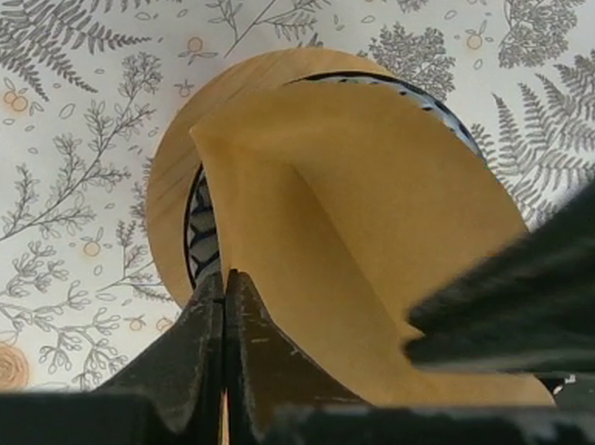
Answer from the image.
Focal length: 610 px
Operator: gripper has to go right for the brown paper coffee filter @ (353, 206)? (Y/N)
Robot: Y.
Operator: How far forward of the tool tip is the brown paper coffee filter @ (353, 206), along the tool axis? Tell me briefly.
Robot: Still 2.6 centimetres.
